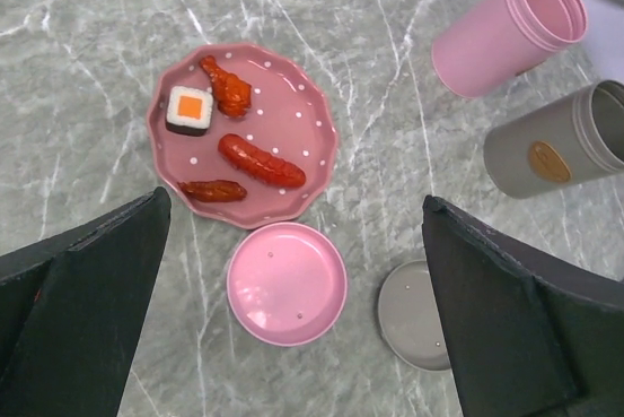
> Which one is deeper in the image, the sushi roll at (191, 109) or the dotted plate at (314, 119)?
The dotted plate
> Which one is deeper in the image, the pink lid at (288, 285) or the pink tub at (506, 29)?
The pink tub
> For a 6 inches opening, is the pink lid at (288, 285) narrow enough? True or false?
True
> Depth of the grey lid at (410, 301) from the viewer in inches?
Approximately 18.9 inches
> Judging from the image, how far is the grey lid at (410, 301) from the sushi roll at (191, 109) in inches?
Approximately 12.1 inches
